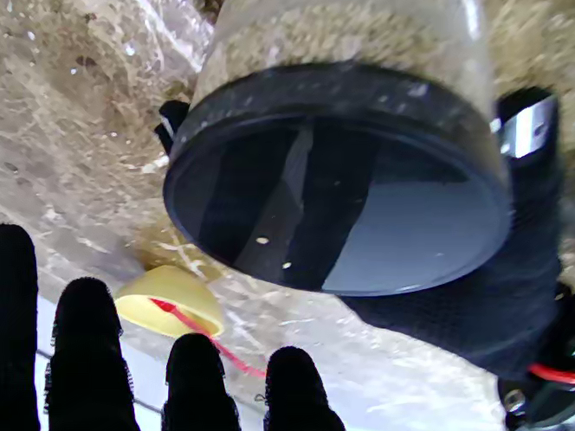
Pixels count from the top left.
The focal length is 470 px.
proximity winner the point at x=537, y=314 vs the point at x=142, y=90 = The point at x=537, y=314
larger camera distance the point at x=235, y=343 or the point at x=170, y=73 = The point at x=235, y=343
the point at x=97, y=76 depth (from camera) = 217 mm
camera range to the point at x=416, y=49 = 104 mm
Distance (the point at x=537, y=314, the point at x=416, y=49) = 122 mm
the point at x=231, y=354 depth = 597 mm
